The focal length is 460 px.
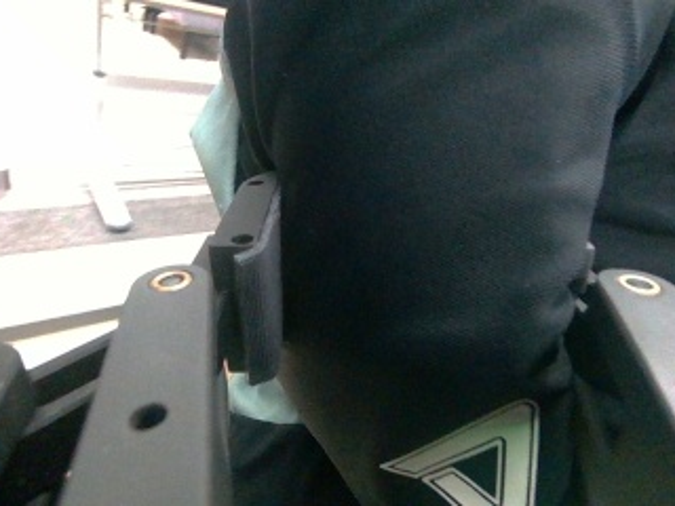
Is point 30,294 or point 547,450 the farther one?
point 30,294

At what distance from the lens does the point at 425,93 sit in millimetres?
74

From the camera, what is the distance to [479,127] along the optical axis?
0.243ft

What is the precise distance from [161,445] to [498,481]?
62 millimetres

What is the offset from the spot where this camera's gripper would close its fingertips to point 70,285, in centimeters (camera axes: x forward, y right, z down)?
(30.3, -24.4, 3.4)

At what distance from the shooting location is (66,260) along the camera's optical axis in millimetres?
438

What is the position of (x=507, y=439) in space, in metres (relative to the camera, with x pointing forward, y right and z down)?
(0.081, 0.031, 0.034)

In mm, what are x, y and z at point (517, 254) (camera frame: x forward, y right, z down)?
(76, 30, 0)

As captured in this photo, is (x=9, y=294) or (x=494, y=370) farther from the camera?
(x=9, y=294)

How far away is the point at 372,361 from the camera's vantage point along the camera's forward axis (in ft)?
0.283

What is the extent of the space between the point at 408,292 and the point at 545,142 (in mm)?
34

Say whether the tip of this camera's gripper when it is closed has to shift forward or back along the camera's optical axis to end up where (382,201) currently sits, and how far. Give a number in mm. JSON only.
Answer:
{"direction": "back", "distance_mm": 29}

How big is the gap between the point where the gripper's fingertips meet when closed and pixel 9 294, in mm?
397

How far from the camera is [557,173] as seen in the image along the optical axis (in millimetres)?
76

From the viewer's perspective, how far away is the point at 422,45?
0.246ft

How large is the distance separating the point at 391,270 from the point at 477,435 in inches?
1.35

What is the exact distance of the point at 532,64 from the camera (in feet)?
0.244

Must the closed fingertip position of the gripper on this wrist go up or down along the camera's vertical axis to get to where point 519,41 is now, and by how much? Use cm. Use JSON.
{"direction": "up", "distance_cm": 3.0}

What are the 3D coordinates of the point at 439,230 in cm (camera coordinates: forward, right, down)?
(7.7, 1.7, -0.4)

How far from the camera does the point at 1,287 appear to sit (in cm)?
39.0

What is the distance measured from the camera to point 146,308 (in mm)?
70

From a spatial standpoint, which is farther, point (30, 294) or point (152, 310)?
point (30, 294)

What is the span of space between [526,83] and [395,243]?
34 mm

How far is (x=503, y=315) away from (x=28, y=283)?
44.1cm
